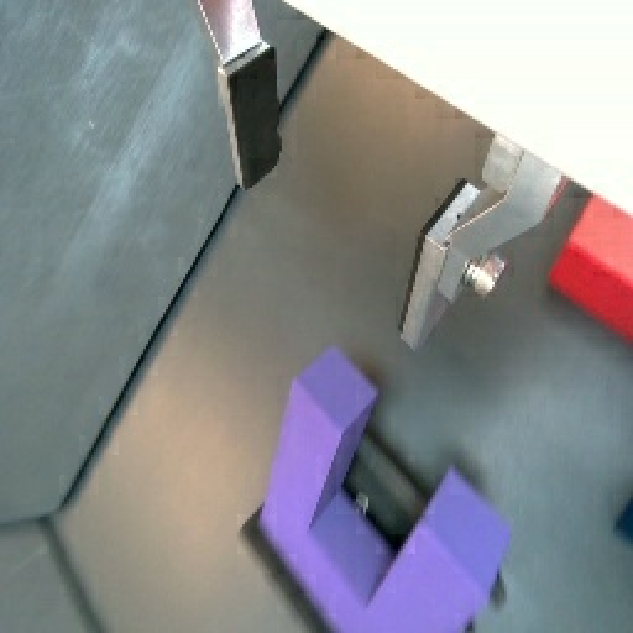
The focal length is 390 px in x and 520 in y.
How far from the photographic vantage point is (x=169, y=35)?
0.936 feet

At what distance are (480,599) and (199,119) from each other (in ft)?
0.958

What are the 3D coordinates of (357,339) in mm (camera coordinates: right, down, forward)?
(33, 12, 268)

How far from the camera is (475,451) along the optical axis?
9.09 inches

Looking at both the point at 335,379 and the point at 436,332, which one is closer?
the point at 335,379

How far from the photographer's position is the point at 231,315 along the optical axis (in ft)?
1.004

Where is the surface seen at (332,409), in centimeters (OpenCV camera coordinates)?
(1.0, 3.1, 17.3)

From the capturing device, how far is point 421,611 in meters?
0.163

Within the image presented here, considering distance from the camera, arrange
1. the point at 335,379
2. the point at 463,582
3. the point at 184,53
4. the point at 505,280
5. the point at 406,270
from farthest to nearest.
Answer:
the point at 184,53 → the point at 406,270 → the point at 505,280 → the point at 335,379 → the point at 463,582

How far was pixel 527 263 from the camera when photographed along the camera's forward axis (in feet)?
0.778

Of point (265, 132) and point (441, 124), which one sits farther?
point (441, 124)

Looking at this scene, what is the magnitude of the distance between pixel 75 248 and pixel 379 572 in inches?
10.81

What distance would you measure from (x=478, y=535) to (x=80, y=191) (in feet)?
1.011

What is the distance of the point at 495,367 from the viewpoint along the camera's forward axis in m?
0.235

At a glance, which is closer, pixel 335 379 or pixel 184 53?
pixel 335 379

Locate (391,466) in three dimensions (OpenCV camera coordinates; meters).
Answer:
(0.043, 0.059, 0.201)

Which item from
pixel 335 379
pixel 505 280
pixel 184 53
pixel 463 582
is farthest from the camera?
pixel 184 53

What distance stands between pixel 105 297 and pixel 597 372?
0.340m

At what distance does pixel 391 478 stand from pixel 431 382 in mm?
67

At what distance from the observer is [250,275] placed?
306 millimetres

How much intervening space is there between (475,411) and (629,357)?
0.083 metres

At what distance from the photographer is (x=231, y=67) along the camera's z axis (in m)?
0.136

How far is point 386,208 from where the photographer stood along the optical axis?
0.275m
